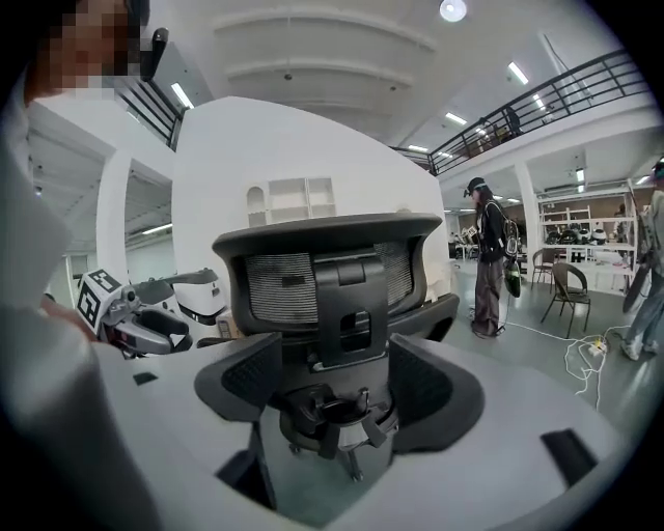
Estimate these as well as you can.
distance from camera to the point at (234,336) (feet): 3.6
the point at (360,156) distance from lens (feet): 6.1
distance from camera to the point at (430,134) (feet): 14.3
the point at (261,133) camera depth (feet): 5.1
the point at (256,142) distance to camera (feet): 5.1
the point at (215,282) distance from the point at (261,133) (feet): 6.1
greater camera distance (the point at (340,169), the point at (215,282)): point at (340,169)
